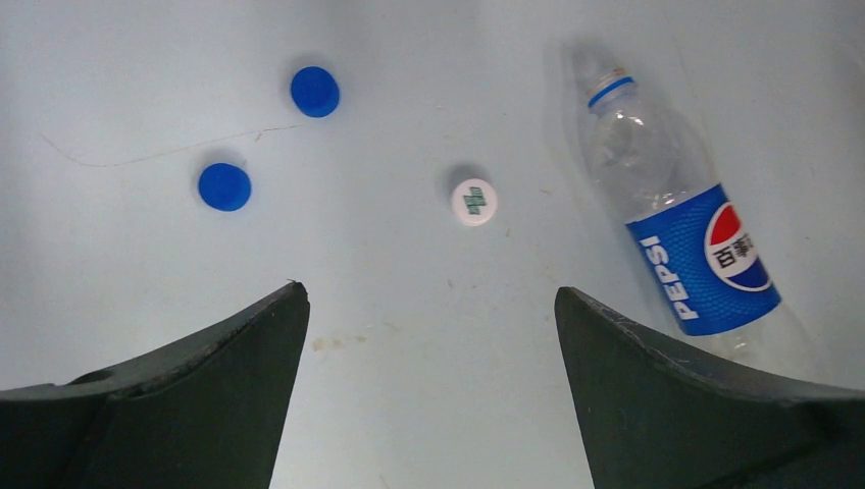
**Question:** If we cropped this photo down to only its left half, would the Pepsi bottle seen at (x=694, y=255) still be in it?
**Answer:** no

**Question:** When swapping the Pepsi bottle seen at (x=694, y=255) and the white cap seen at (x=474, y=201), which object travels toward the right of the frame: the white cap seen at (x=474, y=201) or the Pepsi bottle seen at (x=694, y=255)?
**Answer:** the white cap

